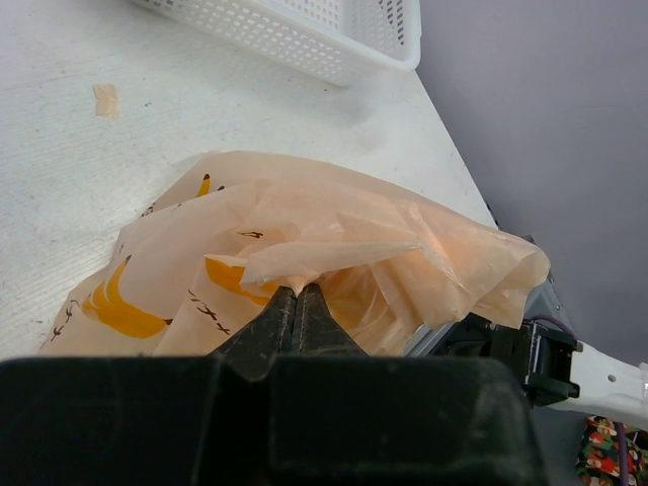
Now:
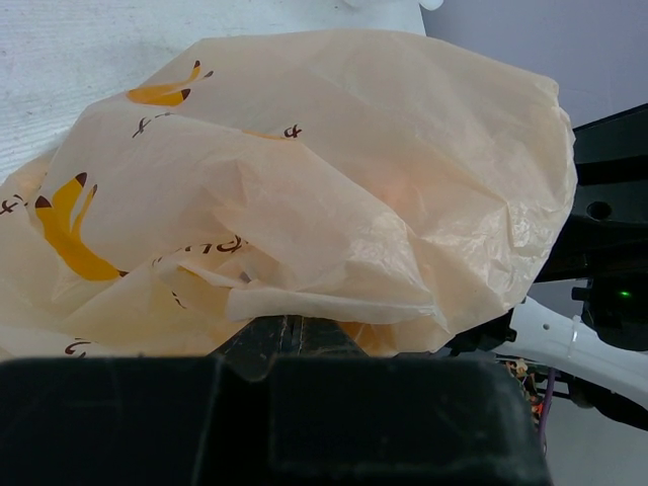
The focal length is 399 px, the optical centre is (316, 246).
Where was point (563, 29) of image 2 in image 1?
[561, 54]
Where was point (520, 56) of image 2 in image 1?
[526, 88]
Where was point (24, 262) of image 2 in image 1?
hidden
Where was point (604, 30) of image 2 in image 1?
[605, 45]
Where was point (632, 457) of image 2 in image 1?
out of view
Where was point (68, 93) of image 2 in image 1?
[84, 218]
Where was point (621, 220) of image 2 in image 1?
moved
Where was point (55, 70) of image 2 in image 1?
[73, 202]
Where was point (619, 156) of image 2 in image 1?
moved
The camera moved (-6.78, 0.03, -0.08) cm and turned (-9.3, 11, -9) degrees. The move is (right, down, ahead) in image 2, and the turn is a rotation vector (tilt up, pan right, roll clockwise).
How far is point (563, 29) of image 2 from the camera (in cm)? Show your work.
Same point in image 1: (561, 54)
Lens distortion: small
Corrected for the turn = (561, 54) rotated by (9.3, -11, 9) degrees = (511, 28)
Disparity in x = 511 - 563 = -52 px
Pixels from centre = 511 - 316 = 195 px
Depth = (focal length · move right - pixels from centre · move ahead) / disparity = (399 · (-6.78) - 195 · (-0.08)) / (-52) = (-2705.22 - (-15.6)) / (-52) = -2689.62 / (-52) = 51.7 cm
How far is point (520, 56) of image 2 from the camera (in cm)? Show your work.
Same point in image 1: (526, 88)
Lens distortion: small
Corrected for the turn = (526, 88) rotated by (9.3, -11, 9) degrees = (473, 55)
Disparity in x = 473 - 520 = -47 px
Pixels from centre = 473 - 316 = 157 px
Depth = (focal length · move right - pixels from centre · move ahead) / disparity = (399 · (-6.78) - 157 · (-0.08)) / (-47) = (-2705.22 - (-12.56)) / (-47) = -2692.66 / (-47) = 57.3 cm
